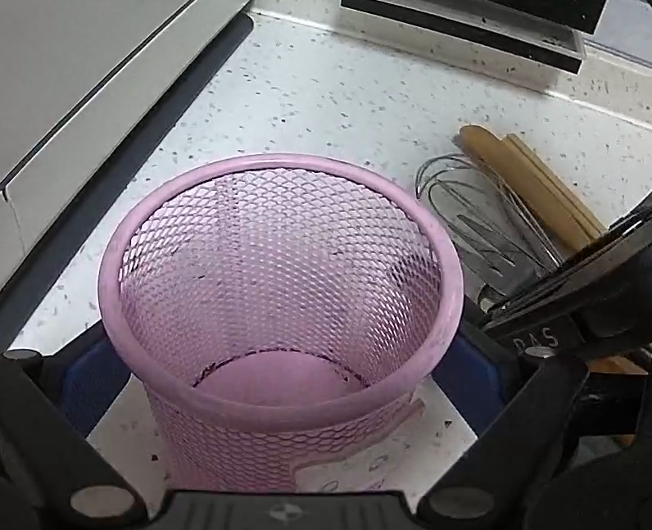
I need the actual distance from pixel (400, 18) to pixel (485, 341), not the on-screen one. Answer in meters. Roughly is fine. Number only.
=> 0.29
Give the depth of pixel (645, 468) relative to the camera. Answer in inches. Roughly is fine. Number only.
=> 3
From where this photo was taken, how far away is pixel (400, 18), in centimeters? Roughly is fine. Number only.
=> 36
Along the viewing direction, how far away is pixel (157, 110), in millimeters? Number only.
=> 328
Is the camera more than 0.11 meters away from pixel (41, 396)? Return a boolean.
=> false
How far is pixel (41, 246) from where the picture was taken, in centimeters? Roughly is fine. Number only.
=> 25
